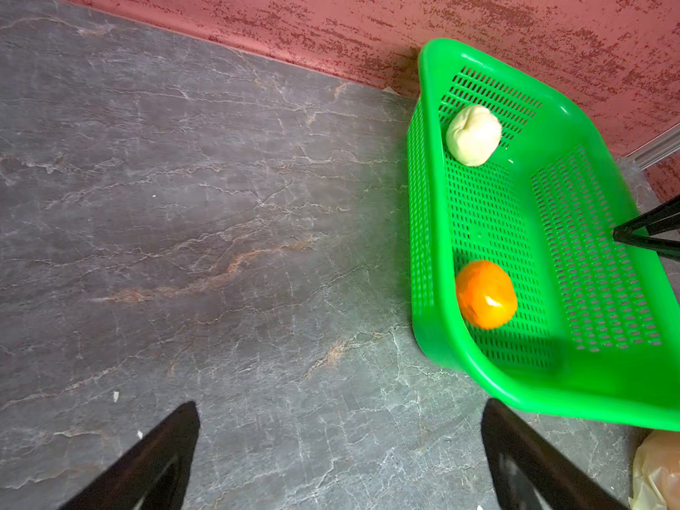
For the surface at (355, 60) and the surface at (41, 77), whose distance to the camera is larger? Answer in a sentence. Depth comparison of the surface at (355, 60) and the surface at (41, 77): the farther is the surface at (355, 60).
Seen from the camera, which is farther off, the surface at (111, 401) or the green basket at (416, 221)? Answer in a sentence. Looking at the surface at (111, 401) and the green basket at (416, 221), the one further back is the green basket at (416, 221).
what depth is the surface at (274, 108) at
Answer in inches. Roughly is fine. Answer in a sentence. The camera is separated from the surface at (274, 108) by 13 in.
Less than 30 in from the camera: is that where the surface at (362, 289) is? Yep.
Given 5 in, is the surface at (113, 49) nearer the camera than that? Nope.
What's the distance to the surface at (56, 278) from the camera position? Answer in inches. Roughly is fine. Answer in a sentence. Along the camera's viewing axis, the surface at (56, 278) is 8 in out.
